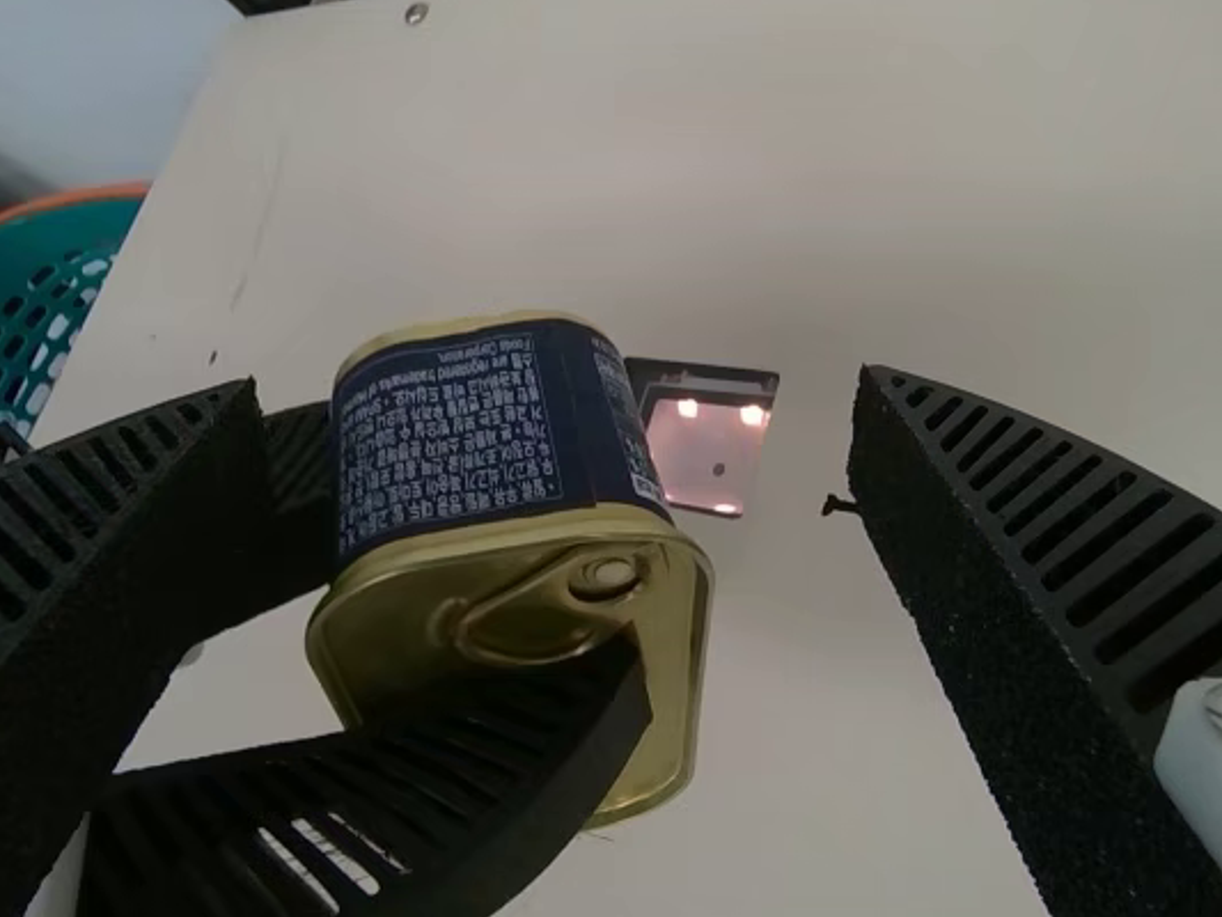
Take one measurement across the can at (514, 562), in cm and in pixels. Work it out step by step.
Actual span ~ 5.2 cm
Edges: (337, 544), (711, 582)
Span in the image = sqrt((711 - 337)**2 + (582 - 544)**2) = 376 px
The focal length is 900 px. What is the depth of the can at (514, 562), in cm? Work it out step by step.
Depth = focal length * actual span / span in the image = 900 * 5.2 / 376 = 12.4 cm
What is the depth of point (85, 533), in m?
0.088
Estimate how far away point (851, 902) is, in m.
0.233
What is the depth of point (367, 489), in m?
0.123
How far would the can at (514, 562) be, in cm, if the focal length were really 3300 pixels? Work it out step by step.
Depth = focal length * actual span / span in the image = 3300 * 5.2 / 376 = 45.6 cm
